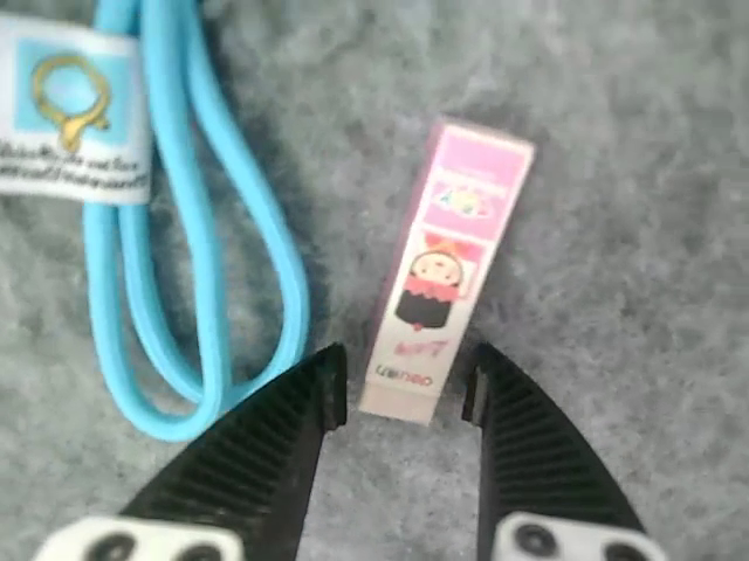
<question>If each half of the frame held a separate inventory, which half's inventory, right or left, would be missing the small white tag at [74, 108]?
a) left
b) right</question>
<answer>b</answer>
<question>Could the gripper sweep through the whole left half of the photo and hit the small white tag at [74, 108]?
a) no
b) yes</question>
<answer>b</answer>
